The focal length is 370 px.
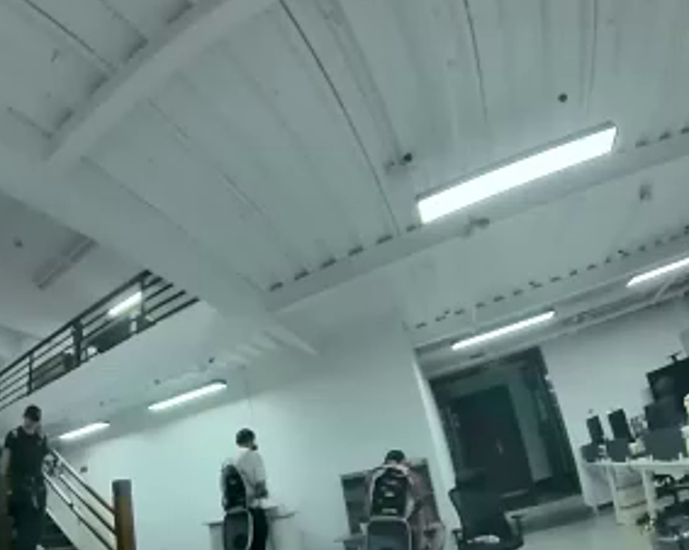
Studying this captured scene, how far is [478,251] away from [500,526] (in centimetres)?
222.2

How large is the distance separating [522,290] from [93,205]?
380.7 cm

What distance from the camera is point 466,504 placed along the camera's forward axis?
2.735 meters

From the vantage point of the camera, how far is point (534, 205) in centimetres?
250.9

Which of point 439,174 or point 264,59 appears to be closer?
point 264,59

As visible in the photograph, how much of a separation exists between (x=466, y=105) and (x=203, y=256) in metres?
1.756

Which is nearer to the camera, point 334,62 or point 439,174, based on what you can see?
point 334,62

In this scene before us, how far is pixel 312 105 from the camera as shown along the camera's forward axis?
1.819 meters

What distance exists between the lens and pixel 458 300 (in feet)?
12.257

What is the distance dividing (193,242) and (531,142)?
216.7cm

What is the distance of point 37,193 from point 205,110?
0.867 meters

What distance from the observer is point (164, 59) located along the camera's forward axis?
4.105 ft

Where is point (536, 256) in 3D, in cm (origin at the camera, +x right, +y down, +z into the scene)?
(171.9, -21.5, 336.0)

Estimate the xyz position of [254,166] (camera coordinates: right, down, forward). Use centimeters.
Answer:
(-46.3, -60.1, 199.1)

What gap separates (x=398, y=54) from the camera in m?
1.715

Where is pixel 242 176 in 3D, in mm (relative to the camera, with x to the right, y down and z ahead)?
(-539, -561, 2016)

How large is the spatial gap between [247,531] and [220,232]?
2278 millimetres

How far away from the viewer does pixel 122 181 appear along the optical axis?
5.797 ft

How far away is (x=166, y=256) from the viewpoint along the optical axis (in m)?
2.000

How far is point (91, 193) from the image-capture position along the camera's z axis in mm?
1584
